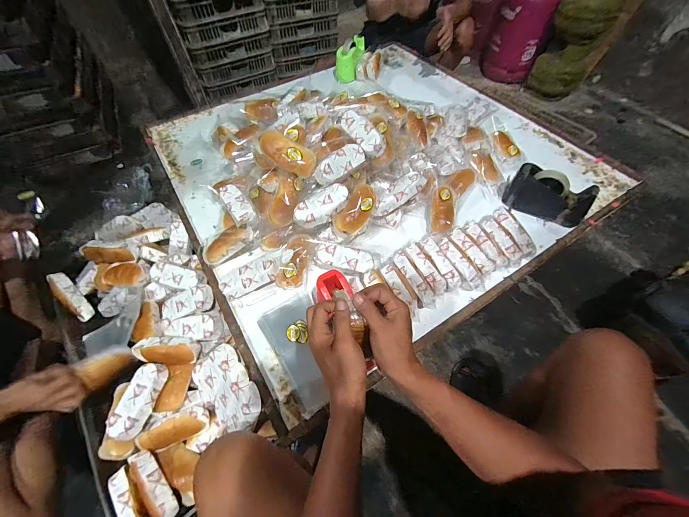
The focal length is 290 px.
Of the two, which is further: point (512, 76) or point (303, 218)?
point (512, 76)

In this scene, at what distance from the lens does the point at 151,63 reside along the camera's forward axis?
81.08 inches

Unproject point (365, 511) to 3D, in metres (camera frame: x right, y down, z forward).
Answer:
(0.054, 0.638, 0.738)

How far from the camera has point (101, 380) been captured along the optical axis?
64.5 cm

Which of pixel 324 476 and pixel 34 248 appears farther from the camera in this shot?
pixel 34 248

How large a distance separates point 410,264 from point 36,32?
159.7cm

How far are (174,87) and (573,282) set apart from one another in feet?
9.187

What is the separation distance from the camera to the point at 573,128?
56.72 inches

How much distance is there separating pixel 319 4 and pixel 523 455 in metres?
2.111

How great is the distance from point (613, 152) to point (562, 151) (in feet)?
3.167

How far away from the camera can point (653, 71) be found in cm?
164.3

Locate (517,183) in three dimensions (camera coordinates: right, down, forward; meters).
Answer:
(0.494, -0.213, 0.832)

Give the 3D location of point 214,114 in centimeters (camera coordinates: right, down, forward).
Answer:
(-52.7, -58.2, 118.2)

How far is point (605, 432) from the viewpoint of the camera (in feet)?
1.463

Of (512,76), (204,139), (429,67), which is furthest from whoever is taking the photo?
(512,76)

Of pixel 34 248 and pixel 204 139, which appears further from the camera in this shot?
pixel 204 139

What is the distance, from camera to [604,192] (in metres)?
0.877

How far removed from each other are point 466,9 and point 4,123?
73.85 inches

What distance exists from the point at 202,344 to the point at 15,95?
128.0cm

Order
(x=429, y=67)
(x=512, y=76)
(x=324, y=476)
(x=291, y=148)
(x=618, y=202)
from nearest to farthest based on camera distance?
(x=324, y=476) → (x=291, y=148) → (x=618, y=202) → (x=429, y=67) → (x=512, y=76)

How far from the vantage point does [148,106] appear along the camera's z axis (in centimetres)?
179.3

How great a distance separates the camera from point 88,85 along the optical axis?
4.509 feet

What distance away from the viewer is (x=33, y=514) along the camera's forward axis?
556 millimetres
